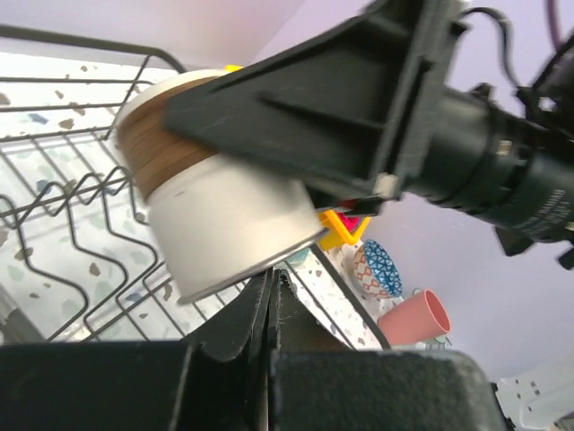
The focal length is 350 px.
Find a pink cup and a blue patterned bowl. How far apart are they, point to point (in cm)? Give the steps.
Pink cup: pixel (419, 319), depth ≈ 58.2 cm
Blue patterned bowl: pixel (369, 273), depth ≈ 59.5 cm
Gap in the image plane ≈ 11.0 cm
Depth gap = 59.5 − 58.2 = 1.3 cm
Straight-line distance = √(gap in the image plane² + depth gap²) = √(11.0² + 1.3²) = 11.1 cm
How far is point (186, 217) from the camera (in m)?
0.13
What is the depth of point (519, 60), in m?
0.64
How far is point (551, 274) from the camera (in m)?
0.72
